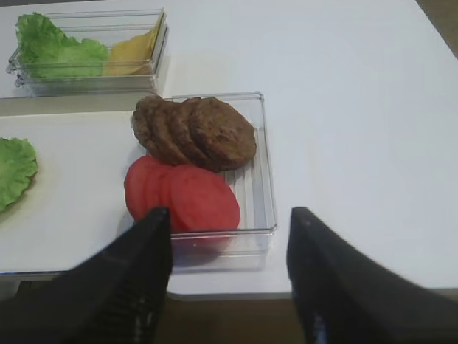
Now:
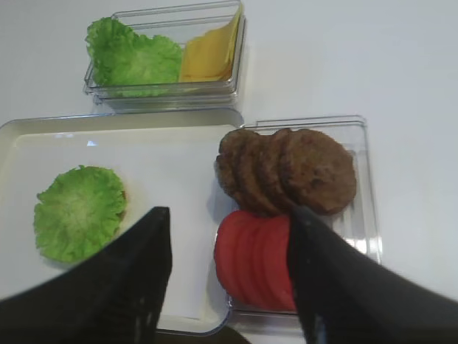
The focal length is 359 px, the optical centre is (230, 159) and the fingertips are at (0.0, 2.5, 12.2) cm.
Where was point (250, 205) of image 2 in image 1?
[161, 153]
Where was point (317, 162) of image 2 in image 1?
[223, 123]
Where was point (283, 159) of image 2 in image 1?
[193, 115]
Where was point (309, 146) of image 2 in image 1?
[216, 110]
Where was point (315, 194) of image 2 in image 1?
[220, 145]
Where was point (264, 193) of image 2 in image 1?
[175, 142]
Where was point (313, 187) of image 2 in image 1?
[218, 140]
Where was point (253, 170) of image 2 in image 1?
[166, 122]
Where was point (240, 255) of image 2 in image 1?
[148, 188]
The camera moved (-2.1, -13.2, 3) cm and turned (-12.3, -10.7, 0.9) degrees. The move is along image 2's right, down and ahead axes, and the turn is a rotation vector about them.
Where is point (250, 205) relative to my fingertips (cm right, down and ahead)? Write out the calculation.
Same point in image 1: (161, 153)
Lens distortion: small
Corrected for the turn = (161, 153) rotated by (12.3, 10.7, -0.9) degrees = (228, 76)
Shift in y = 76 - 205 = -129 px
Pixels from centre = 76 - 159 = -83 px
Depth = (focal length × move down - pixels from centre × move ahead) / shift = (359 × (-13.2) - (-83) × 3) / (-129) = (-4738.8 - (-249)) / (-129) = -4489.8 / (-129) = 34.8 cm
Right of the camera = (x - centre x) × depth / focal length = (250 - 230) × 34.8 / 359 = 1.9 cm
Down from the camera = (y - centre y) × depth / focal length = (205 - 159) × 34.8 / 359 = 4.5 cm
From the fingertips = (right, down, depth) - fingertips = (1.9, 4.5, 34.8) - (0.0, 2.5, 12.2) = (1.9, 2.0, 22.6) cm
Is that point where the fingertips would close? no
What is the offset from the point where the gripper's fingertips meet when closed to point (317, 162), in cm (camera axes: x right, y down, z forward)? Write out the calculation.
Same point in image 1: (223, 123)
Lens distortion: small
Corrected for the turn = (223, 123) rotated by (12.3, 10.7, -0.9) degrees = (291, 40)
Shift in y = 40 - 162 = -122 px
Pixels from centre = 40 - 159 = -119 px
Depth = (focal length × move down - pixels from centre × move ahead) / shift = (359 × (-13.2) - (-119) × 3) / (-122) = (-4738.8 - (-357)) / (-122) = -4381.8 / (-122) = 35.9 cm
Right of the camera = (x - centre x) × depth / focal length = (317 - 230) × 35.9 / 359 = 8.7 cm
Down from the camera = (y - centre y) × depth / focal length = (162 - 159) × 35.9 / 359 = 0.3 cm
From the fingertips = (right, down, depth) - fingertips = (8.7, 0.3, 35.9) - (0.0, 2.5, 12.2) = (8.7, -2.2, 23.7) cm
Is that point where the fingertips would close? no
